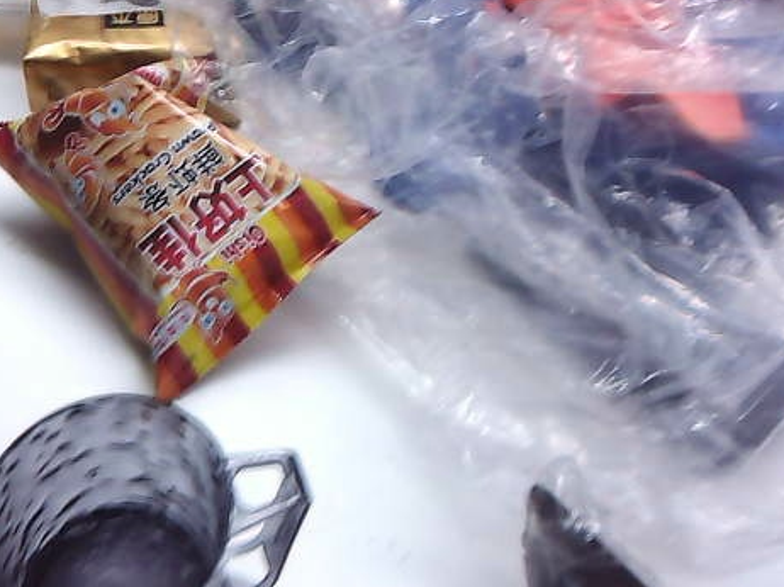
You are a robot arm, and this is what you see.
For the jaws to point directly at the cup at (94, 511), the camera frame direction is down.
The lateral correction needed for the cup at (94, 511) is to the left.
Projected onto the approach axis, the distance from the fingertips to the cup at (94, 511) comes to 12.6 centimeters.
